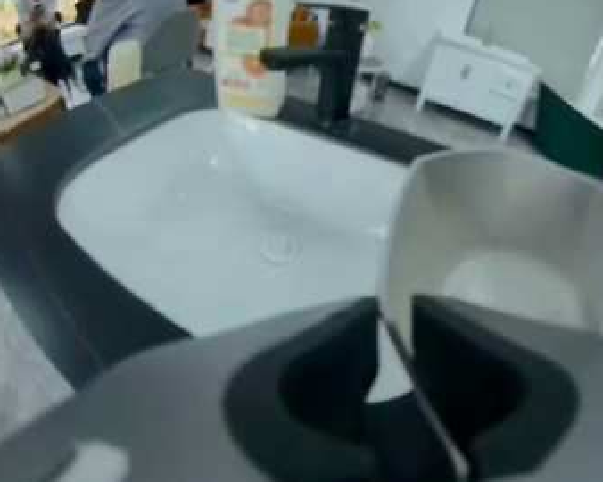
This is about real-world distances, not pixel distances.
Measure the spot at (584, 250) to the spot at (584, 13), straight line. Roughly is fine. Write numbers in words.
One hundred twenty-eight inches.

The spot at (530, 99) and the spot at (361, 140): which is further from the camera?
The spot at (530, 99).

depth of the spot at (584, 13)
Roughly is fine. Write numbers in words.
Thirty-eight inches.

